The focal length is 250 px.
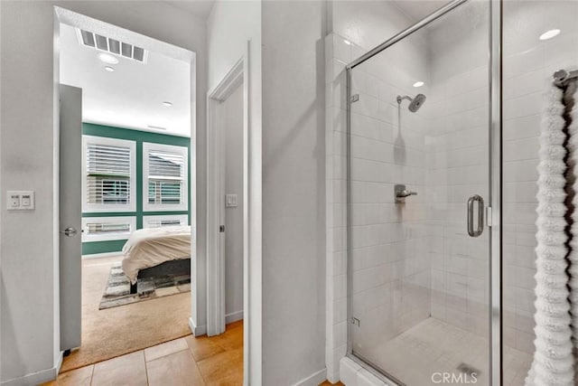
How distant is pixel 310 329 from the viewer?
1.50 metres

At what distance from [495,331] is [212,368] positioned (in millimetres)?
1668

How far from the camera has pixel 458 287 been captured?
5.01ft

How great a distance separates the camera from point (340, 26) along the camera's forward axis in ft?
5.38

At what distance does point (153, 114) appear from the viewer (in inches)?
177

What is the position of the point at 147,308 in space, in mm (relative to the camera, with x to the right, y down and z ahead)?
(-1493, 1221, 2602)

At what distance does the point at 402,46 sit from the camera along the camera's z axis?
1.52m

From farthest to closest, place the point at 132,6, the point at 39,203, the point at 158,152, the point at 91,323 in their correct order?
the point at 158,152
the point at 91,323
the point at 132,6
the point at 39,203

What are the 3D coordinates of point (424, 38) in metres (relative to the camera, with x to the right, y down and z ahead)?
(0.81, -0.93, 1.48)

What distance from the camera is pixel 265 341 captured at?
1.33 meters

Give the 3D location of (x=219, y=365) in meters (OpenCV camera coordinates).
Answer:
(-0.49, 1.20, 1.71)

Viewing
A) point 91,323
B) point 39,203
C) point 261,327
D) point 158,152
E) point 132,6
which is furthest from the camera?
point 158,152

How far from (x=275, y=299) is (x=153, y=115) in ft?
14.7

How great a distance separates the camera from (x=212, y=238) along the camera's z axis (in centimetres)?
206

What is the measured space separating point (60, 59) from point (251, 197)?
9.90 ft

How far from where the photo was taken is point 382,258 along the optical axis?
1621 millimetres

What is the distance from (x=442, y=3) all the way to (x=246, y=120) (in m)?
1.97

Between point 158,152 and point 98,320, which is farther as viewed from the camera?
point 158,152

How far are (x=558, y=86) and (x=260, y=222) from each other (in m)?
1.48

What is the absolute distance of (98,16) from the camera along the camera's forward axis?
1719 millimetres

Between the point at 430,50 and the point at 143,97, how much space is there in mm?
3848

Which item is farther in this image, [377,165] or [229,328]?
[229,328]

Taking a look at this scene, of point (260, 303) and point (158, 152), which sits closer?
point (260, 303)
